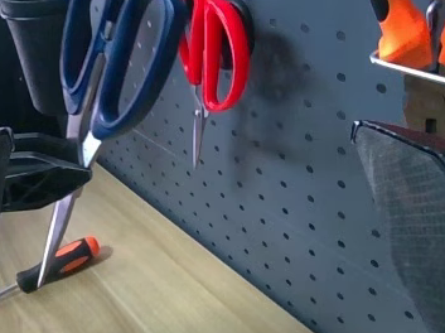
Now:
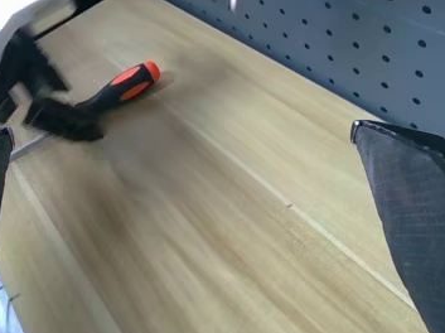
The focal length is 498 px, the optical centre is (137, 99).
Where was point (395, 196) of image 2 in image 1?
on the gripper
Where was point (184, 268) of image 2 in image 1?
out of view
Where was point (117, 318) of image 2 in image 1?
out of view
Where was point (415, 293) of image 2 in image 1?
on the gripper
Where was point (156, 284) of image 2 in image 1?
out of view
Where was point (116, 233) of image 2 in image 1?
out of view
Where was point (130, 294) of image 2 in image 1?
out of view
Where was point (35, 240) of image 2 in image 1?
out of view
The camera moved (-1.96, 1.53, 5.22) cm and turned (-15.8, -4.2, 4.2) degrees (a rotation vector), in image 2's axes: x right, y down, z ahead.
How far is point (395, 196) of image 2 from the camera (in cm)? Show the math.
In image 1: it moves with the camera, so can't triangulate
Depth ~ 8.9 cm
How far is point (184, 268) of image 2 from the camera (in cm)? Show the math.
In image 1: out of view, so can't triangulate
Depth ~ 32.6 cm
